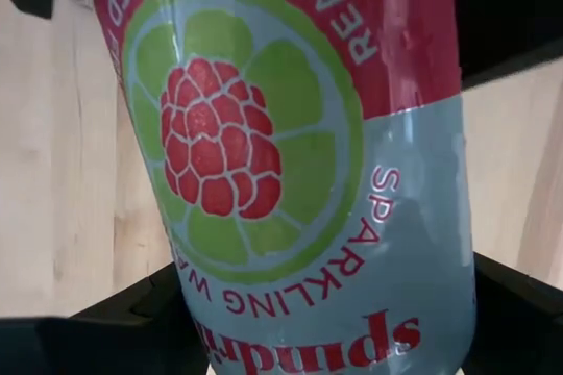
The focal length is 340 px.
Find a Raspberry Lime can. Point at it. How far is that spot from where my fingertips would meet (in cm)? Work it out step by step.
Where the fingertips would meet: pixel (331, 246), depth ≈ 10.9 cm
Raspberry Lime can: pixel (293, 97), depth ≈ 5.1 cm
Forward = object depth − fingertip depth = 5.1 − 10.9 = -5.8 cm
Right of the fingertips ≈ -1.1 cm
Down from the fingertips ≈ -3.2 cm
Distance = √(forward² + right² + down²) = √((-5.8)² + (-1.1)² + (-3.2)²) = 6.7 cm
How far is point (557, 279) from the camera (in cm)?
25.1
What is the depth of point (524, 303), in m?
0.063
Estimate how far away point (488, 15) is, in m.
0.078
